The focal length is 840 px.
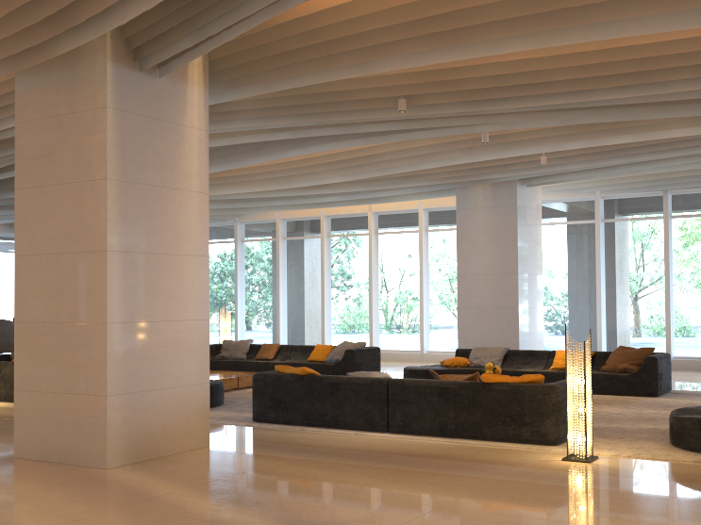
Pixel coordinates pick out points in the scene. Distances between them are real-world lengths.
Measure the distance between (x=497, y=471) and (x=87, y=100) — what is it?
479 cm

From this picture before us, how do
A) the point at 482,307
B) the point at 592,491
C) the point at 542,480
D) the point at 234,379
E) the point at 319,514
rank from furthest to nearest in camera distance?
the point at 482,307, the point at 234,379, the point at 542,480, the point at 592,491, the point at 319,514

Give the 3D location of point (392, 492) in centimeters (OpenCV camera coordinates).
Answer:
(31, 170, 616)

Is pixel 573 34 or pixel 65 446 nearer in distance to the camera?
pixel 573 34

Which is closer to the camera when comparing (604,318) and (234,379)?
(234,379)

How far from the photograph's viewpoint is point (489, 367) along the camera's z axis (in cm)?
1076

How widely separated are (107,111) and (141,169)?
0.59m

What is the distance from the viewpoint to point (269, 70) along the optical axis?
27.3 feet

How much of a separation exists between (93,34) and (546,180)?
968 centimetres

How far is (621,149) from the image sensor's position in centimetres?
1244

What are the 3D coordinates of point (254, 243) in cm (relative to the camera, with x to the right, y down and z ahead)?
(-248, -49, 2203)

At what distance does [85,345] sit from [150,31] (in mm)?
2770

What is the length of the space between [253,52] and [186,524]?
4.61 meters

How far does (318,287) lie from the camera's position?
20835mm

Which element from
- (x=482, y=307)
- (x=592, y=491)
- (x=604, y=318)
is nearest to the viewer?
(x=592, y=491)

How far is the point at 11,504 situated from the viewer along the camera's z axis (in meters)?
6.15

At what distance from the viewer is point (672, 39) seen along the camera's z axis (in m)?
7.64

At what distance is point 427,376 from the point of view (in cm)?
1293

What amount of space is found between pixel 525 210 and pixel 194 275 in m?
8.69

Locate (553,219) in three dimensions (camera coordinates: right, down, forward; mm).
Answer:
(4299, -922, 17471)

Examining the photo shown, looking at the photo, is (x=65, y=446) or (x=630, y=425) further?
(x=630, y=425)

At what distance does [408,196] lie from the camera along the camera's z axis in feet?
57.0

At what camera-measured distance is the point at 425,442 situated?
8275 millimetres
